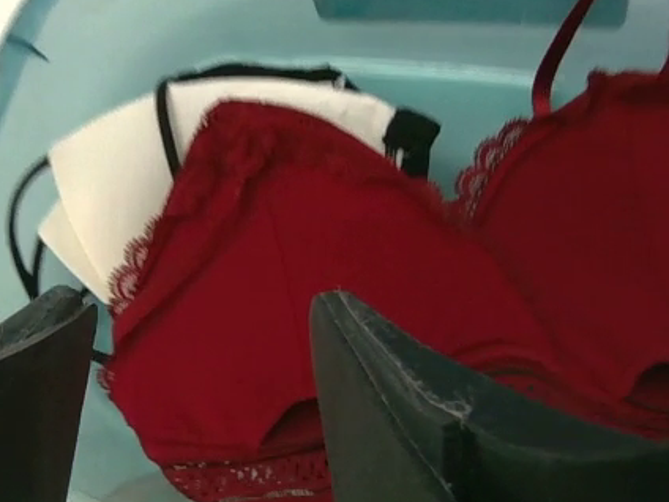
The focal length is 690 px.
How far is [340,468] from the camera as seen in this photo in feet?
0.419

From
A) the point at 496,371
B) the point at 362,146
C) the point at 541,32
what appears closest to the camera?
the point at 496,371

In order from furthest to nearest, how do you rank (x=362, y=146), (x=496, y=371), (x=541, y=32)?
(x=541, y=32), (x=362, y=146), (x=496, y=371)

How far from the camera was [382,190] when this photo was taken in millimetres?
243

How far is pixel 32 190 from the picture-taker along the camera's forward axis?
271mm

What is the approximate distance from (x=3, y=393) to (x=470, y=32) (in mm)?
251

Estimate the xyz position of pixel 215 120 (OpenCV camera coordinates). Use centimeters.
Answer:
(-4.6, -5.0, 25.6)

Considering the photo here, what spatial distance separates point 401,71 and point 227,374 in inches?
6.23

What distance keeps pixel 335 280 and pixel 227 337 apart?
0.043 m

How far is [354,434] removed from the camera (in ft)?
0.377

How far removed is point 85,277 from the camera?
0.264m

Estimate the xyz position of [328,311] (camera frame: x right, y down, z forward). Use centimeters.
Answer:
(-0.2, 1.2, 13.6)

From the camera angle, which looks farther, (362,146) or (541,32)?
(541,32)

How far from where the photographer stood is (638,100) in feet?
0.844

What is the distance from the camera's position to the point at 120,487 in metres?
0.300

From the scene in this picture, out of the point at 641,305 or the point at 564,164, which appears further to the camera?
the point at 564,164

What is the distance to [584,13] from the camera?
0.874 ft

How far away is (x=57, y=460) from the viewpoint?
119mm

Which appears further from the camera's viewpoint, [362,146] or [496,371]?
[362,146]

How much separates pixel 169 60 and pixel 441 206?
0.507 feet

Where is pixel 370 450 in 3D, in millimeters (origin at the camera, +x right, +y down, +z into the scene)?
(5, 29, 105)

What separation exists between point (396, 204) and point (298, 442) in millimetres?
87

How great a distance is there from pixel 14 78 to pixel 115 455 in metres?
0.175
